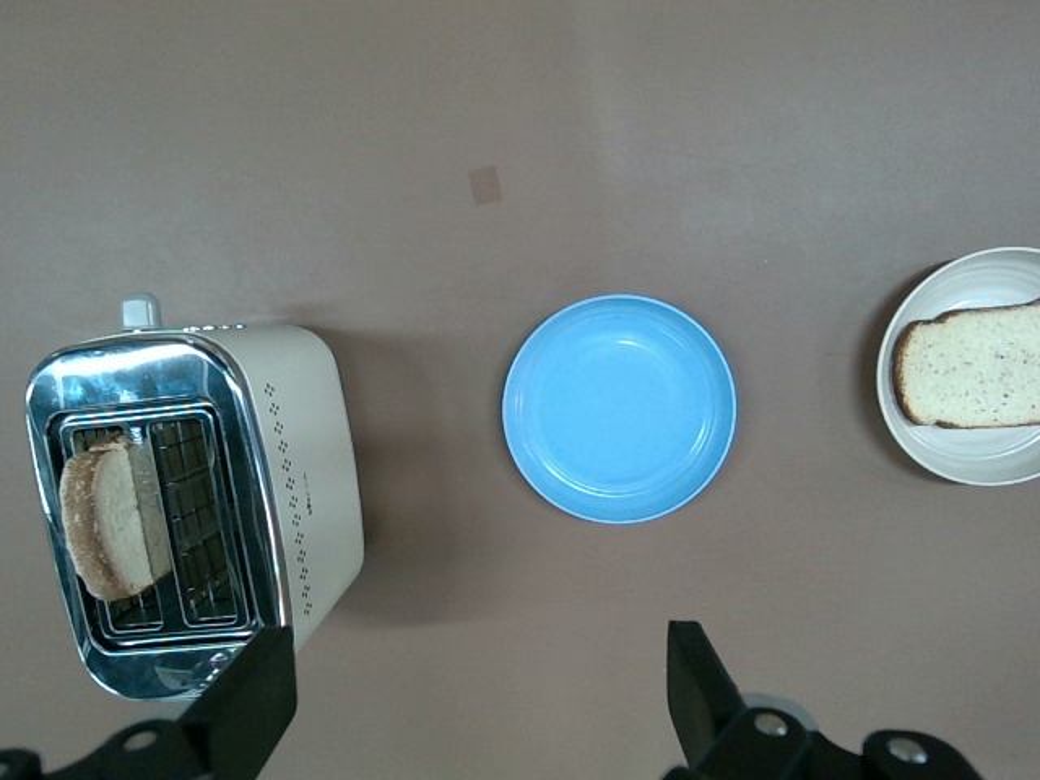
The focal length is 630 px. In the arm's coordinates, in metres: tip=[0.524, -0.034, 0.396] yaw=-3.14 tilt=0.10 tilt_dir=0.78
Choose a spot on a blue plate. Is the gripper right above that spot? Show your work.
Blue plate: at (619, 402)
Where the gripper would land: (544, 397)
Error right in the picture ≈ 0.066 m
Error up in the picture ≈ -0.005 m
Picture right, in the arm's axes = (cos(yaw), sin(yaw)) = (cos(-3.14), sin(-3.14)) = (-1.000, -0.002)
Picture up, in the arm's axes = (-sin(yaw), cos(yaw)) = (0.002, -1.000)
Move = error right * picture right + error up * picture up = 0.066 * (-1.000, -0.002) + (-0.005) * (0.002, -1.000) = (-0.066, 0.005) m
Target = tip + move = (0.524, -0.034) + (-0.066, 0.005) = (0.458, -0.029) m
Length of the move = sqrt((-0.066)^2 + 0.005^2) = 0.066 m
Lined up (within 0.02 m)? 0.066 >= 0.02, so no
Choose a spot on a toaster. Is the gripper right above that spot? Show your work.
Toaster: at (236, 407)
Where the gripper would land: (544, 397)
Error right in the picture ≈ -0.187 m
Error up in the picture ≈ 0.022 m
Picture right, in the arm's axes = (cos(yaw), sin(yaw)) = (cos(-3.14), sin(-3.14)) = (-1.000, -0.002)
Picture up, in the arm's axes = (-sin(yaw), cos(yaw)) = (0.002, -1.000)
Move = error right * picture right + error up * picture up = -0.187 * (-1.000, -0.002) + 0.022 * (0.002, -1.000) = (0.187, -0.022) m
Target = tip + move = (0.524, -0.034) + (0.187, -0.022) = (0.711, -0.056) m
Length of the move = sqrt(0.187^2 + (-0.022)^2) = 0.188 m
Lined up (within 0.02 m)? 0.188 >= 0.02, so no
